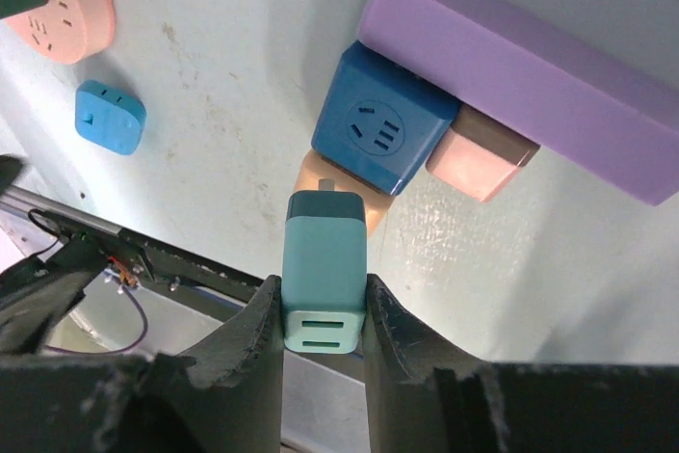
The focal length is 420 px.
Starting your eye at the tan cube located at (316, 169) in the image and moving it to the purple strip, does your gaze move left or right? Return JSON.
Answer: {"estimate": "right"}
If someone viewed this photo upside down, would the purple strip look lower than the teal plug to them? Return JSON.
Answer: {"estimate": "yes"}
Does the tan cube located at (316, 169) fail to be nearer the lens than the teal plug? Return JSON.
Answer: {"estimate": "yes"}
Which side of the purple strip needs a block so the teal plug can't slide sideways into it, left or right, from the camera's view? Return JSON.
Answer: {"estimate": "left"}
